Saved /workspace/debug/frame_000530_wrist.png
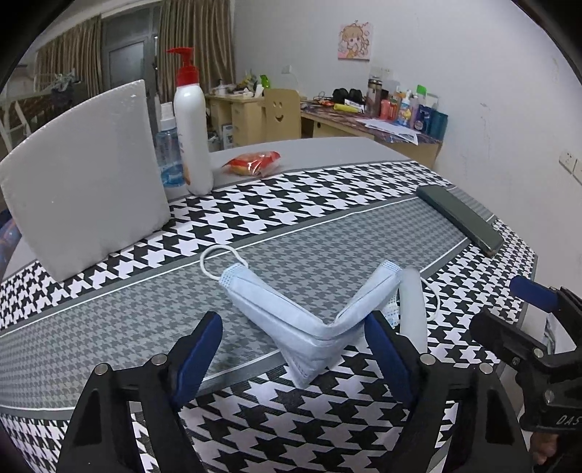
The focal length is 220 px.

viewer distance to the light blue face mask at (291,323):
11.5 cm
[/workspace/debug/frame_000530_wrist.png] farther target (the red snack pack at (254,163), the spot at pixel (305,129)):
The spot at pixel (305,129)
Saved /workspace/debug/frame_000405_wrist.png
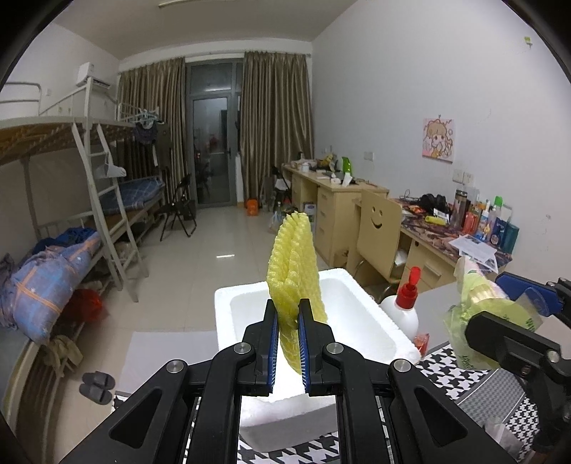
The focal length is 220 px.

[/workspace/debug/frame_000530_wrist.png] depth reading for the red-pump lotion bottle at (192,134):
21.3 cm
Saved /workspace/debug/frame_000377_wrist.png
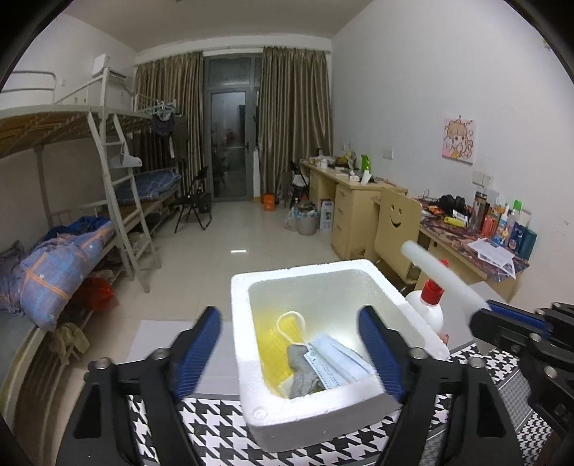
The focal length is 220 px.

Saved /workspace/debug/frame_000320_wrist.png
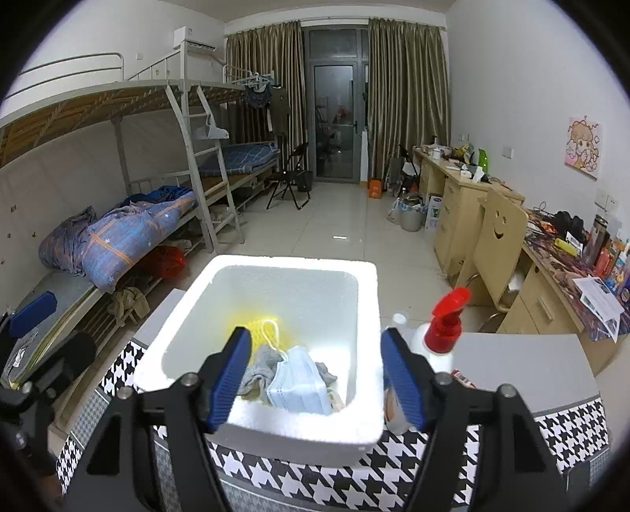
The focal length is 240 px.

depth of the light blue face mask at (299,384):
20.2 cm
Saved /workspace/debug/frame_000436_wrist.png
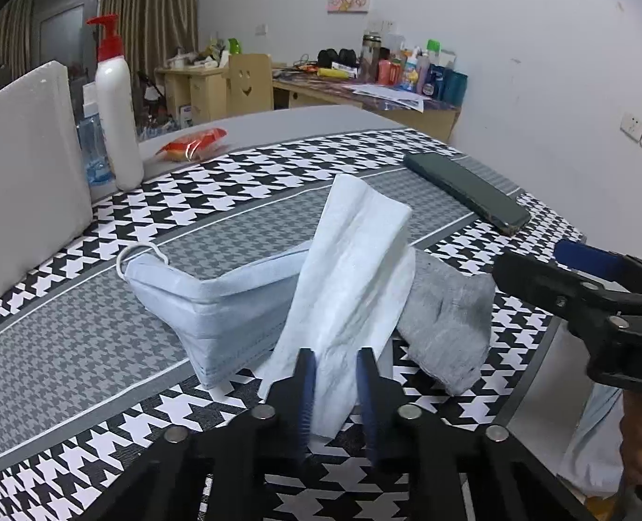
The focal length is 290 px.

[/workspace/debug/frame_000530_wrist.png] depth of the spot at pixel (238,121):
160.3 cm
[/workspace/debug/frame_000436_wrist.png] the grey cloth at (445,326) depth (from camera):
13.2 cm
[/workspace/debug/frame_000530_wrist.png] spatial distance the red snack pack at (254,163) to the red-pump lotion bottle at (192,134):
10.6 cm
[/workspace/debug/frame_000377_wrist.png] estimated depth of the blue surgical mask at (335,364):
21.3 cm
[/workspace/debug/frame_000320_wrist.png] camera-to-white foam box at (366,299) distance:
19.6 cm
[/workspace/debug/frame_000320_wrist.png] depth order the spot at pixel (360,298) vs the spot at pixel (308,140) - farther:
The spot at pixel (308,140)
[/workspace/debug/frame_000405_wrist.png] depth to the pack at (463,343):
6.8 cm
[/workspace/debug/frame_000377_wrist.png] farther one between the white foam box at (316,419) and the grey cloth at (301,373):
The grey cloth
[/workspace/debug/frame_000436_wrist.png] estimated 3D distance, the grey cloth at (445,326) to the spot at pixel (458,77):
111.2 cm
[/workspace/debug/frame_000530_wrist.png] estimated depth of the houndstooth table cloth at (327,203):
26.7 cm
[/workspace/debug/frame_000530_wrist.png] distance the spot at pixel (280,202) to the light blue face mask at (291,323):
17.6 cm
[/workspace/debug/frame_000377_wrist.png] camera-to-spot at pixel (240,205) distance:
352.6 cm
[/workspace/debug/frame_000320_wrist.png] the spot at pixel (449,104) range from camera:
240.6 cm
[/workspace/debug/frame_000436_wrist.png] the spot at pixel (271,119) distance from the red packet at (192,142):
18.2 cm
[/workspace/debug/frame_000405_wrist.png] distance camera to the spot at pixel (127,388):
23.8 cm
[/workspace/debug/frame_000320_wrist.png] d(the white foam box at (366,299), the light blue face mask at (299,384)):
9.8 cm
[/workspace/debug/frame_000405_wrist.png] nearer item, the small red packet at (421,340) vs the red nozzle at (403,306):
The red nozzle
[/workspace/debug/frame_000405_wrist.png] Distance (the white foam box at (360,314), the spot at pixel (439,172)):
148.1 cm
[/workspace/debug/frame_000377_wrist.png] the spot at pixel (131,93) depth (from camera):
222.3 cm
